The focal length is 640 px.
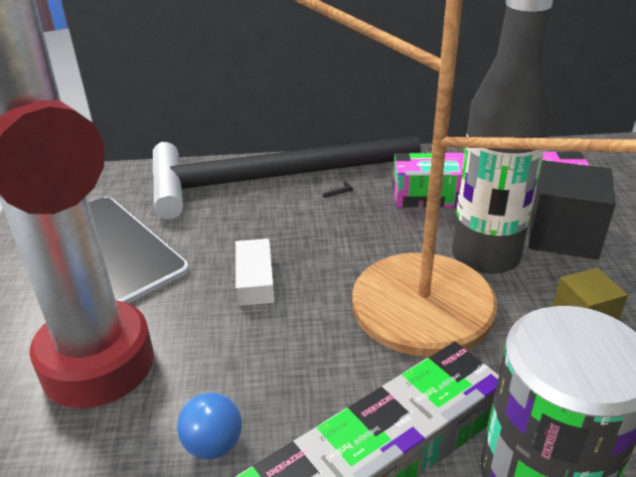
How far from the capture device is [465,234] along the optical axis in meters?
0.533

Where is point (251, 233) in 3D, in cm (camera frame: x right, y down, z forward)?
(-6.2, -0.5, 59.6)

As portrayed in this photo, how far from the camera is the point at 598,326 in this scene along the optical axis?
1.092ft

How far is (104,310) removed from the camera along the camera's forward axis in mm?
418

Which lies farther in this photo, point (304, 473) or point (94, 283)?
point (94, 283)

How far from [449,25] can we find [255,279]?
0.799 ft

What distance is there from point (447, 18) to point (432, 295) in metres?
0.215

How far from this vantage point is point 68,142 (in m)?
0.338

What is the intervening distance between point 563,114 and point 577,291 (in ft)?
2.215

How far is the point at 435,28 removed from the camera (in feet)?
3.141

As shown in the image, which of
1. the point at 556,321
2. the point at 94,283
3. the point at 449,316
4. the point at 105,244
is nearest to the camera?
the point at 556,321

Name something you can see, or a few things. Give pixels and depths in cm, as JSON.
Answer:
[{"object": "cube", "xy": [571, 209], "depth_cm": 53.2}, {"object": "hammer", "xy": [261, 167], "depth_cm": 65.6}, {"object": "bottle", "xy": [505, 172], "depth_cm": 48.3}, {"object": "ball", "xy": [209, 425], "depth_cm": 37.8}]

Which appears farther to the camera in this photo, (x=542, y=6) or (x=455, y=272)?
(x=455, y=272)

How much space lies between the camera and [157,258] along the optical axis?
55.3cm

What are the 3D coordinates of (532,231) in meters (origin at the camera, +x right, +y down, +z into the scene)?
(0.186, -0.006, 0.555)

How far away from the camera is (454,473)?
38.9 centimetres

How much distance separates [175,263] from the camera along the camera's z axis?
54.7 cm

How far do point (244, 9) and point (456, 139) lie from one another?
1.997 ft
